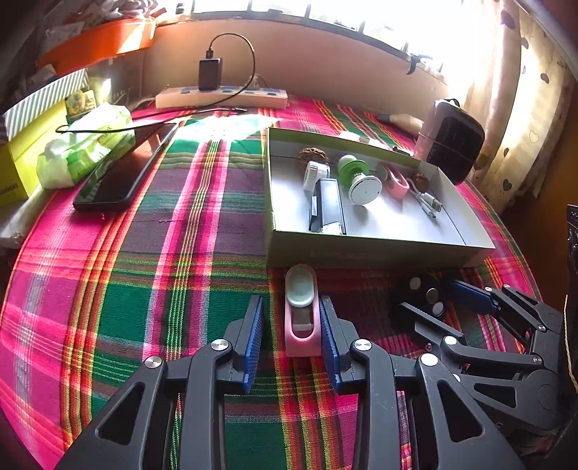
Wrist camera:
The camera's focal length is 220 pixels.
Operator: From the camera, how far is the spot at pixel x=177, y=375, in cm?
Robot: 6.3 centimetres.
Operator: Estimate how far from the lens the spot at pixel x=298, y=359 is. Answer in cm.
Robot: 11.2 centimetres.
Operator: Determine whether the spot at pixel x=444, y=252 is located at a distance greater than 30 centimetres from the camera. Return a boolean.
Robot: False
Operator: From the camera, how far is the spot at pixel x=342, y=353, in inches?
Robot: 2.9 inches.
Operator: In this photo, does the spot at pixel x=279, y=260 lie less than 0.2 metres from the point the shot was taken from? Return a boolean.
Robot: True
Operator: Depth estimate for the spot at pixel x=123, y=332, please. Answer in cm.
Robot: 9.8 centimetres.
